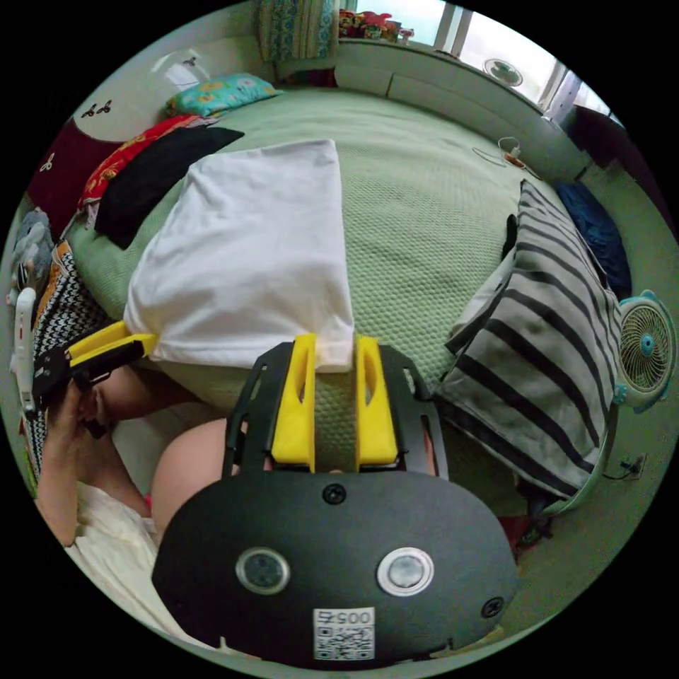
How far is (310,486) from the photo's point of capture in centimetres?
4.6

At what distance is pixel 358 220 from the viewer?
0.229m

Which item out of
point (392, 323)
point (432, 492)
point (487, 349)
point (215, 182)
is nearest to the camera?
point (432, 492)

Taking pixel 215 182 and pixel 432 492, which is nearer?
pixel 432 492

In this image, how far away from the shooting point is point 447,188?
10.43 inches

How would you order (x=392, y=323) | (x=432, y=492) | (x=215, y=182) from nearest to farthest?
(x=432, y=492), (x=392, y=323), (x=215, y=182)

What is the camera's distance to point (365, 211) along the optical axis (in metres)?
0.235

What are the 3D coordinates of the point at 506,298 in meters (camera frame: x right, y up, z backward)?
(0.138, 0.037, -0.126)

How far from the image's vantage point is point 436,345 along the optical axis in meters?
0.189

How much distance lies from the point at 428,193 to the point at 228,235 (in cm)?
31.8

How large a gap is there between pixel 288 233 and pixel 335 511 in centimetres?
24.7

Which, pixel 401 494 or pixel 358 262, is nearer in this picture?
pixel 401 494

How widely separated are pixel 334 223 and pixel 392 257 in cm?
8.0

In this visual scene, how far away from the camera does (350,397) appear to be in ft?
0.562

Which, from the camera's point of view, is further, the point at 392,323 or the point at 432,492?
the point at 392,323

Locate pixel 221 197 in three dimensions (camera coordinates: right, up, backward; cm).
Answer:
(-18.5, 23.0, -22.9)

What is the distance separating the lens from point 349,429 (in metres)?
0.166

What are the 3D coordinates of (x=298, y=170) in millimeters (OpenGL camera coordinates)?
(-67, 288, -252)

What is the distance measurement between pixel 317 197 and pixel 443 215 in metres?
0.191

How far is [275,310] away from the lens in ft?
0.602

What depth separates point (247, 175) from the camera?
0.245 meters

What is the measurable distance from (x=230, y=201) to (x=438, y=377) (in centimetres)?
36.5

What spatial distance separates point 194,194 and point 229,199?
3.60 inches
